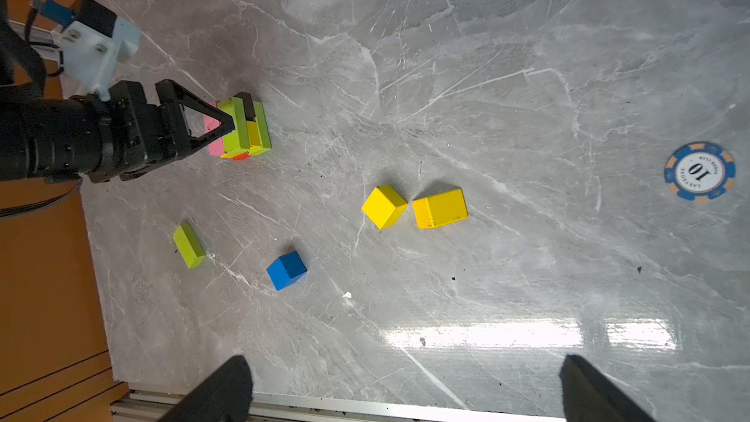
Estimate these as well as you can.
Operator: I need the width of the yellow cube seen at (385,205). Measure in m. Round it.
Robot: 0.04 m.
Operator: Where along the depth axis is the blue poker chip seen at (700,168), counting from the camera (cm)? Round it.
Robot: 23 cm.
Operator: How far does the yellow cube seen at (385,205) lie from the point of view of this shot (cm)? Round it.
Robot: 32 cm.
